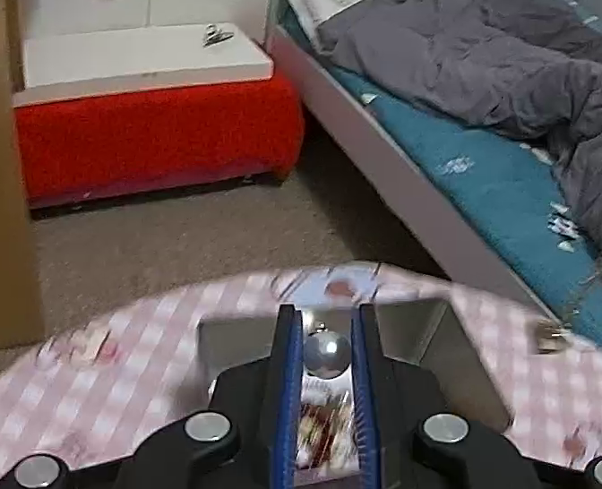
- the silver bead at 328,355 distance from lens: 13.0 centimeters
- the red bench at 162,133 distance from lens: 132.4 centimeters
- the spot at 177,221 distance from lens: 146.9 centimeters
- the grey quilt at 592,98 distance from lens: 101.1 centimeters
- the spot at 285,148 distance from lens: 154.0 centimeters
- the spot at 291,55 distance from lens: 151.9 centimeters
